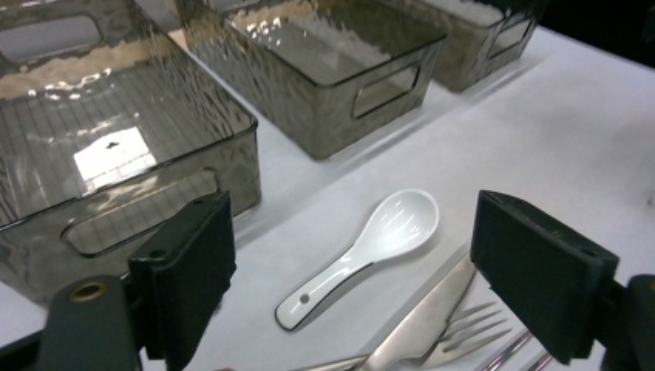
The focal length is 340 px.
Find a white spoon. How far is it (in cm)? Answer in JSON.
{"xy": [369, 251], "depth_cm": 23.5}
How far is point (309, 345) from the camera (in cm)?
19.5
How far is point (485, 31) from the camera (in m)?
0.322
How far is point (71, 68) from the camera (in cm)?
34.5
